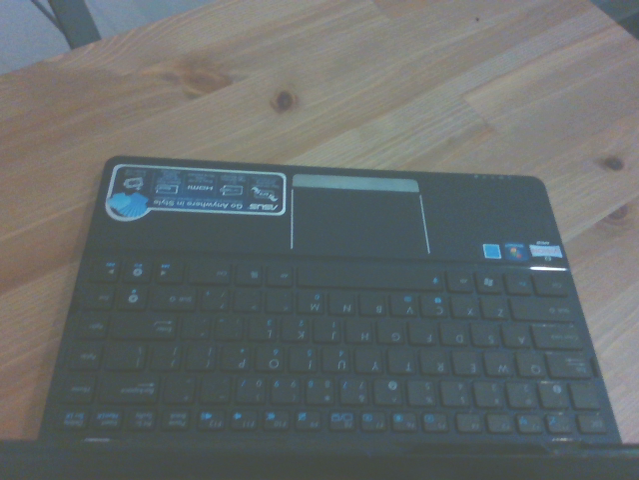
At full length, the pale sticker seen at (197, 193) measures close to 10.7 cm.
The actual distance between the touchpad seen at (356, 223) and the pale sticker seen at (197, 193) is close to 9.9 cm.
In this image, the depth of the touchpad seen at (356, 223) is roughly 36.9 cm.
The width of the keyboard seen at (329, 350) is 9.6 cm.
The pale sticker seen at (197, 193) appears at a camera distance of 36.9 cm.
